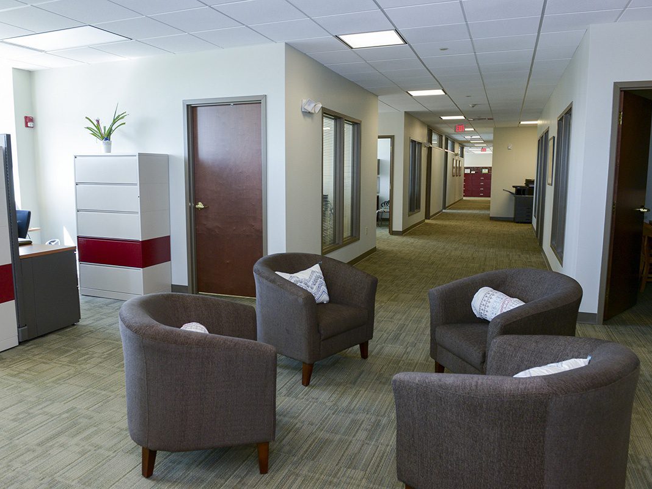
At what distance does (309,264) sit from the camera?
365 centimetres

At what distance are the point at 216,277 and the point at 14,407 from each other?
2639 mm

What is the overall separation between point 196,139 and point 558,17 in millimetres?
3390

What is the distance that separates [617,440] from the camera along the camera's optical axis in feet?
5.51

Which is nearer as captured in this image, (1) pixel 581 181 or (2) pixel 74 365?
(2) pixel 74 365

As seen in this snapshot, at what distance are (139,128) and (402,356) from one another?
11.9 ft

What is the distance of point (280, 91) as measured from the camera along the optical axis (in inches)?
188

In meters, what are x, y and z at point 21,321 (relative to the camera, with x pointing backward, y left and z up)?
(-3.80, 2.23, -0.56)

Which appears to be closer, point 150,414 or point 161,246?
point 150,414

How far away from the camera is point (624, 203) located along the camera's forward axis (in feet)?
14.6

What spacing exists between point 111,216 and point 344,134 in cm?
301

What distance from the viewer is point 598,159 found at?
427 cm

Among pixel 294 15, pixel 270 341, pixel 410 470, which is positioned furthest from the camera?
pixel 294 15

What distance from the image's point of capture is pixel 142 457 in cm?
218

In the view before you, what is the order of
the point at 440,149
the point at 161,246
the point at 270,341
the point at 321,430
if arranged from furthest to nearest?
1. the point at 440,149
2. the point at 161,246
3. the point at 270,341
4. the point at 321,430

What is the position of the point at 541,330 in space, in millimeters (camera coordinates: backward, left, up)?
(-2571, -1062, -424)

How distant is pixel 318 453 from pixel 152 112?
4.12 meters

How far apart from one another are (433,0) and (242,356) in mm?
2835

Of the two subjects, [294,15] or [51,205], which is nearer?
[294,15]

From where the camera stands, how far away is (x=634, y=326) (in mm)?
4373

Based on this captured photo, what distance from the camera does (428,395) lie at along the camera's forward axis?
1.72 metres

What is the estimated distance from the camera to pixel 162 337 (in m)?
1.98

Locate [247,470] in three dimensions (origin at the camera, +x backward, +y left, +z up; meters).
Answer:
(-2.23, 0.34, -0.97)
